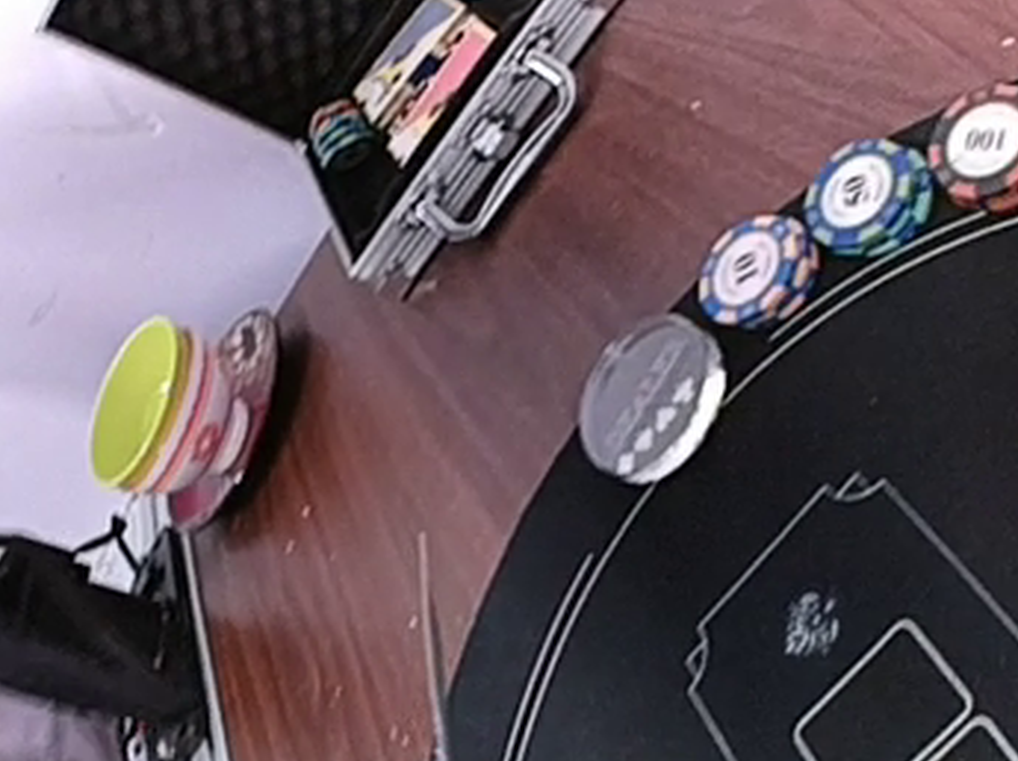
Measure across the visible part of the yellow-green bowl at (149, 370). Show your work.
Actual size ≈ 11.1 cm
Edge pixels: (106, 481), (167, 318)
Size in pixels = √((167 − 106)² + (481 − 318)²) = 174 px
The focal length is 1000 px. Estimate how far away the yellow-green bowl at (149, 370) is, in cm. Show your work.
Distance from the camera = focal length × actual size / size in pixels = 1000 × 11.1 / 174 = 63.8 cm
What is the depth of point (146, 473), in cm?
58.1
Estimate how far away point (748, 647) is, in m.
0.287
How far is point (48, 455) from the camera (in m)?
0.767
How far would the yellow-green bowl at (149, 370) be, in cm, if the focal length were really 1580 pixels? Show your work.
Distance from the camera = focal length × actual size / size in pixels = 1580 × 11.1 / 174 = 100.8 cm
